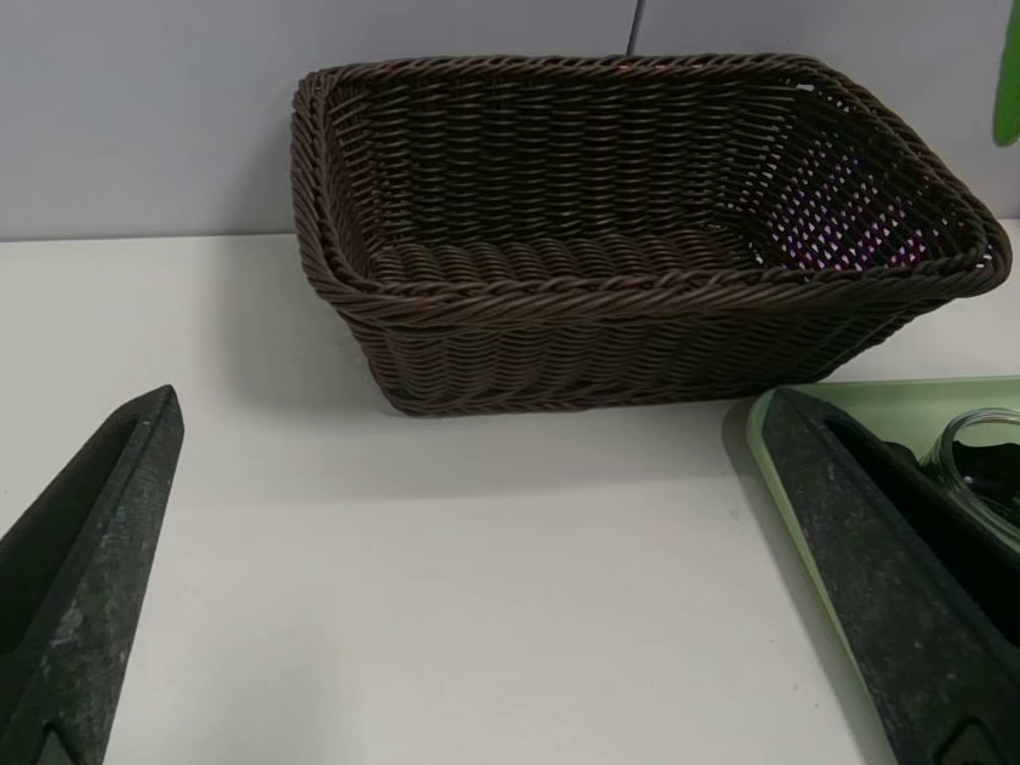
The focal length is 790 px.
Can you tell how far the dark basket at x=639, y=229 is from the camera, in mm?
477 mm
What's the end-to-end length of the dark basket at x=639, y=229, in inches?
11.8 in
